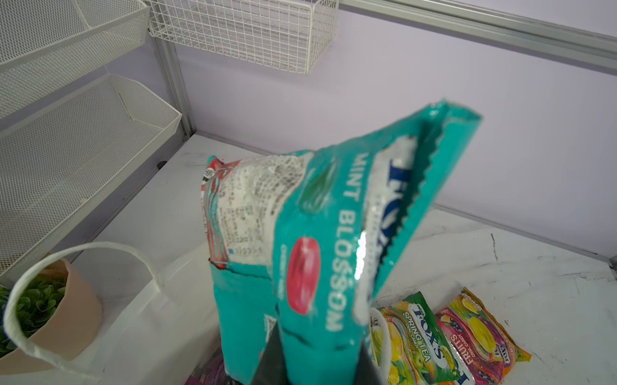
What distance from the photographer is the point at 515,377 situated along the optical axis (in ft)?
1.427

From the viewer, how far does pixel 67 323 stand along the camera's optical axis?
34.3 centimetres

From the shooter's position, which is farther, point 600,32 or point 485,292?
point 485,292

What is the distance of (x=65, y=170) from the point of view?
1.429 feet

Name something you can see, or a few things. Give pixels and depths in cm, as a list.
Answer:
- teal-white mint snack (330, 237): 6.3 cm

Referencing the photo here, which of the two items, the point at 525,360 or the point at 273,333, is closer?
the point at 273,333

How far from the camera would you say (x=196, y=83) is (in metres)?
0.641

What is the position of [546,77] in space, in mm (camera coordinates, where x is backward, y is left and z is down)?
(-408, -403, -182)

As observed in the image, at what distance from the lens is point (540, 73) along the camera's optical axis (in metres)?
0.406

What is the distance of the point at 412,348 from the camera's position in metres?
0.407

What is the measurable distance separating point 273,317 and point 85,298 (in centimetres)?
42.3

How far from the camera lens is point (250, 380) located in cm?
6.5

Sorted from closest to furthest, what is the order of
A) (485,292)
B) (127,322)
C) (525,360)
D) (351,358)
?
(351,358) → (127,322) → (525,360) → (485,292)

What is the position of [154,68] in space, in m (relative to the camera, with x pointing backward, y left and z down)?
(-0.589, 0.368, -0.276)

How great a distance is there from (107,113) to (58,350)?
36.7 cm

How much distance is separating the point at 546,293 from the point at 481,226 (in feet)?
0.560

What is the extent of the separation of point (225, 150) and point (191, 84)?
0.580ft

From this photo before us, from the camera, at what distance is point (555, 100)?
426 millimetres
